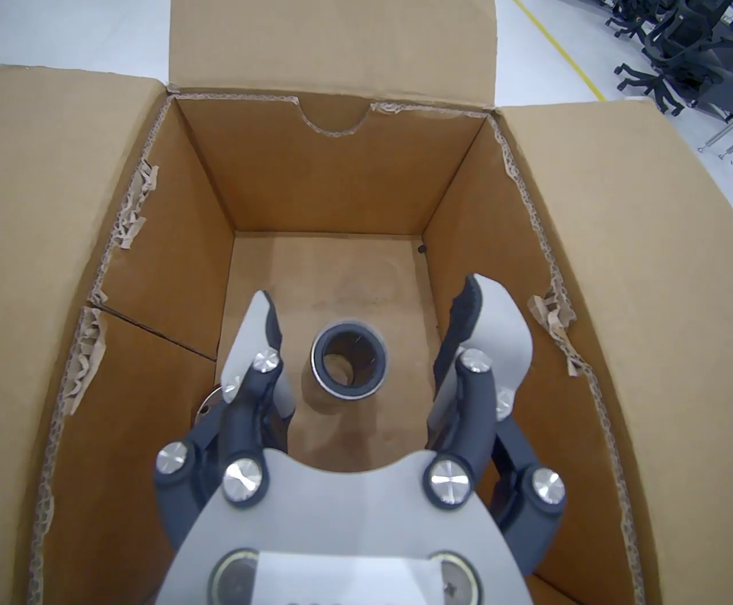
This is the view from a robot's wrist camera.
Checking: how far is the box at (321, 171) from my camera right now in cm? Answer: 23.7
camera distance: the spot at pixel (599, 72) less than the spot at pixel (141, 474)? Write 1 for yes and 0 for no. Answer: 0
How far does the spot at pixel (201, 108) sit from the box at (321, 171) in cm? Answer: 9.6
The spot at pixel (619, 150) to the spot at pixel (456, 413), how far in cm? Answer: 21.4
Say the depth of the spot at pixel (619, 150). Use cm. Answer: 16.1
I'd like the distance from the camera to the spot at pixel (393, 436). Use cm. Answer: 24.4
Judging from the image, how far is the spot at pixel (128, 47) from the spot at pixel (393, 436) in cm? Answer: 214.9
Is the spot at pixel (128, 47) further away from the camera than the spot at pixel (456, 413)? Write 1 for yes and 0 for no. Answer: 1
